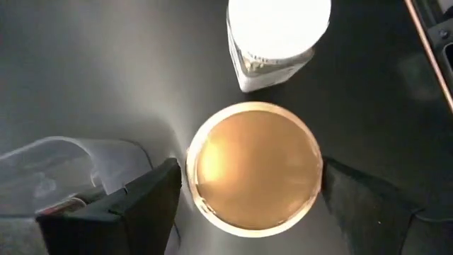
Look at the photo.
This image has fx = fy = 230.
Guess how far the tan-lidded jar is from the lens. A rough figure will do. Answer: 10 cm.
